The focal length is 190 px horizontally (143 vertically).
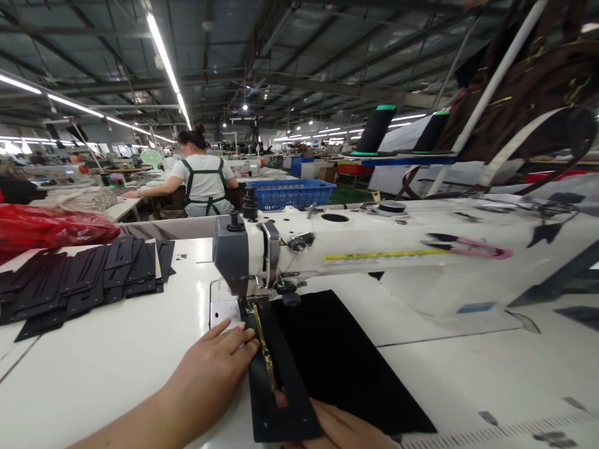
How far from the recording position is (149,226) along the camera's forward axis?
0.745 m

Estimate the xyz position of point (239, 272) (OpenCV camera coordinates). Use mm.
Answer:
(-65, 71, 206)

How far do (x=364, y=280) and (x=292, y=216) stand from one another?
30.3 centimetres

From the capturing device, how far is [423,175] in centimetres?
403.2

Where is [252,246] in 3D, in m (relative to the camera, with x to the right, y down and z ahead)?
(-0.047, 0.030, 0.194)

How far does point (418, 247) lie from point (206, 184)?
133.9 cm

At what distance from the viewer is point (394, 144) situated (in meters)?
0.684

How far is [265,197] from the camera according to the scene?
1.556 m

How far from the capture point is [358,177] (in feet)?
18.050

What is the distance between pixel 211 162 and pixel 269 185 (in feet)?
2.465

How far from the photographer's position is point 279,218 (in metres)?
0.230

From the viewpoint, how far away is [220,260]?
0.629 feet

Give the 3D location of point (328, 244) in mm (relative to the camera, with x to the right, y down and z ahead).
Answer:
(28, 28, 225)

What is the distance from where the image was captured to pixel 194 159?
117.0 centimetres

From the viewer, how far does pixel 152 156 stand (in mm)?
2758

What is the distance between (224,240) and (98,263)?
412 millimetres

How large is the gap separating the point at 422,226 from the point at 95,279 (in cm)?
54.1
